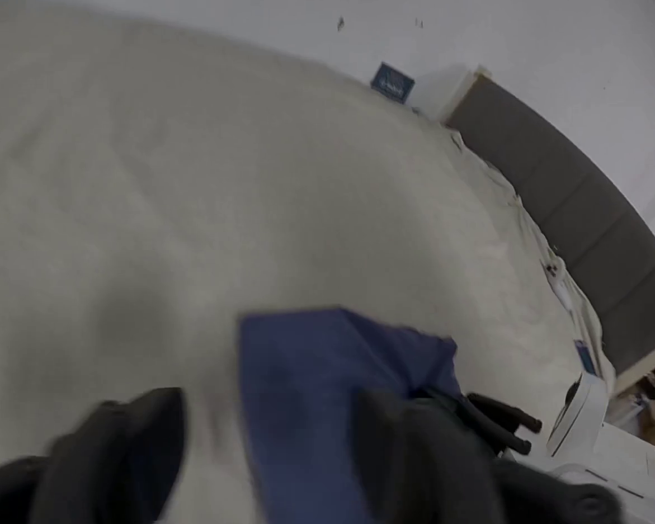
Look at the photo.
Operator: How far is point 105,67 from me, looking through this camera in inches? Tell me briefly.
Robot: 12.6 inches or so.
Operator: Any idea how far point 105,67 is from point 283,42 in inches? Tell me briefly.
Robot: roughly 30.1 inches
Operator: how far away is point 392,26 from the camera in this shot
Report lengths in inches. Tell me briefly.
Robot: Looks like 37.0 inches.
Operator: Is the camera more than 60 inches away from point 283,42? Reply YES or NO.
Robot: NO.
Operator: How far is point 259,426 from me, looking through this camera in inches? Answer in a sentence.
Robot: That's 6.9 inches.
Operator: What is the true 3D distance from point 392,26 to point 338,368 in inches? Tell me briefly.
Robot: 46.9 inches or so.
Operator: how far between point 259,426 and point 525,135
Report lengths in inches. Tell me briefly.
Robot: About 44.5 inches.
Operator: Say the depth of point 338,368. Report lengths in inches. Tell me briefly.
Robot: Somewhere near 9.3 inches.
